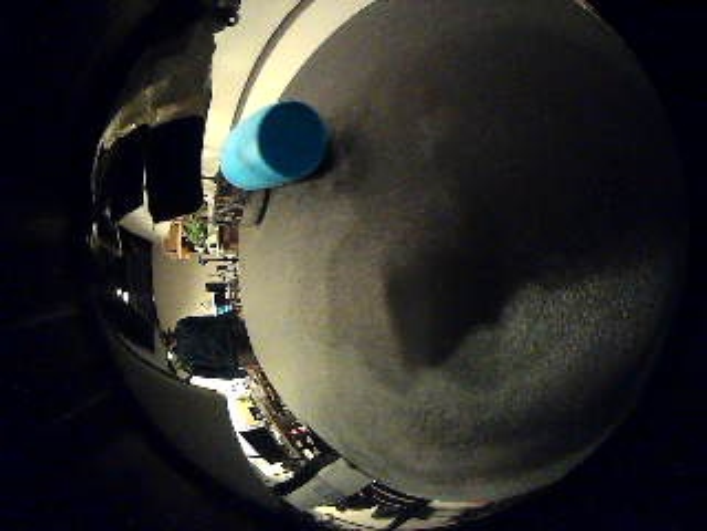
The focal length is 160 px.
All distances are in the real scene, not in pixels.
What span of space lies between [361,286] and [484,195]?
0.235 ft

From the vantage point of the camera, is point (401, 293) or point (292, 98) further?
point (292, 98)

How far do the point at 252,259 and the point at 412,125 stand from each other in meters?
0.383

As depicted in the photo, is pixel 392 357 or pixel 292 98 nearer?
pixel 392 357

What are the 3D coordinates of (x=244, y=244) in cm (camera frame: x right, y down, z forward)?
(-42.8, 6.6, 41.1)

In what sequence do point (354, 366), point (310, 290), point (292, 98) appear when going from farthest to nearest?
1. point (292, 98)
2. point (310, 290)
3. point (354, 366)

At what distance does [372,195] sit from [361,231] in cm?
2.0

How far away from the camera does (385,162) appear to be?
0.083 meters

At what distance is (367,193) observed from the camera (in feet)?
0.292

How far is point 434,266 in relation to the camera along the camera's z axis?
0.200ft

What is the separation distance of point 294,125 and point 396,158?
0.070m

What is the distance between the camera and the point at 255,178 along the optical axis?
9.6cm

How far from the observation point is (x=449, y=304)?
55 mm

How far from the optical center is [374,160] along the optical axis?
89 millimetres

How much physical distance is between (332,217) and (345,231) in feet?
0.058

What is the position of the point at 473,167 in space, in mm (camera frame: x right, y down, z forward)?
(33, -20, 54)

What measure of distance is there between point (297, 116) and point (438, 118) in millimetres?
86

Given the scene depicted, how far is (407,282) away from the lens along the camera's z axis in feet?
0.221

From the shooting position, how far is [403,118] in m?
0.078

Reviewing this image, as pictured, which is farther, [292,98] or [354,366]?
[292,98]

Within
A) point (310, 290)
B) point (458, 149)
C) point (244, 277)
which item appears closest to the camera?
point (458, 149)

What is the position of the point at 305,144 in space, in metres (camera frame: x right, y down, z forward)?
(-0.052, -0.052, 0.098)

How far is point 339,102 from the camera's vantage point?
12.8 cm
